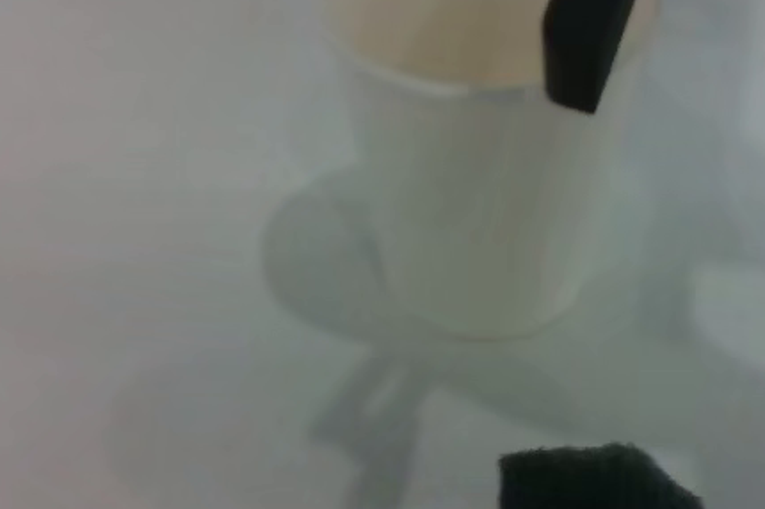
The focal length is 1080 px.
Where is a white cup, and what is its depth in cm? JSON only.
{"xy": [490, 185], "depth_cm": 22.5}
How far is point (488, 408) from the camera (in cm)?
25.6
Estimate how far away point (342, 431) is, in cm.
25.1
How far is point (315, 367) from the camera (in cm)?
26.4
